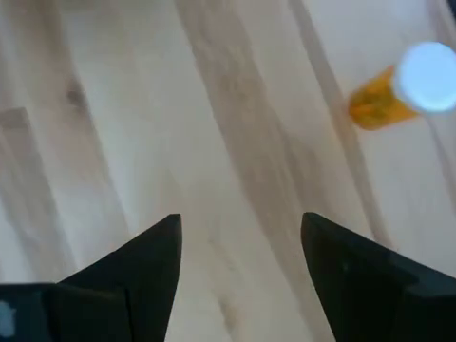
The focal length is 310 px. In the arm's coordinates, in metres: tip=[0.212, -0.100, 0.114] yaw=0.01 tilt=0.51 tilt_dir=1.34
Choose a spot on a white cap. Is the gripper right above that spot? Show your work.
White cap: pixel (430, 72)
Where the gripper would land: (210, 224)
Error right in the picture ≈ 0.134 m
Error up in the picture ≈ 0.094 m
Picture right, in the arm's axes = (cos(yaw), sin(yaw)) = (cos(0.01), sin(0.01)) = (1.000, 0.010)
Picture up, in the arm's axes = (-sin(yaw), cos(yaw)) = (-0.010, 1.000)
Move = error right · picture right + error up · picture up = 0.134 · (1.000, 0.010) + 0.094 · (-0.010, 1.000) = (0.133, 0.095) m
Goal = tip + move = (0.212, -0.100) + (0.133, 0.095) = (0.345, -0.005) m
Length of the move = √(0.133² + 0.095²) = 0.163 m
Lined up (within 0.02 m)? 0.163 ≥ 0.02, so no
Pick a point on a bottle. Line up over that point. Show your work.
Bottle: pixel (420, 88)
Where the gripper would land: (210, 224)
Error right in the picture ≈ 0.126 m
Error up in the picture ≈ 0.083 m
Picture right, in the arm's axes = (cos(yaw), sin(yaw)) = (cos(0.01), sin(0.01)) = (1.000, 0.010)
Picture up, in the arm's axes = (-sin(yaw), cos(yaw)) = (-0.010, 1.000)
Move = error right · picture right + error up · picture up = 0.126 · (1.000, 0.010) + 0.083 · (-0.010, 1.000) = (0.125, 0.084) m
Goal = tip + move = (0.212, -0.100) + (0.125, 0.084) = (0.337, -0.016) m
Length of the move = √(0.125² + 0.084²) = 0.151 m
Lined up already (within 0.02 m)? 0.151 ≥ 0.02, so no
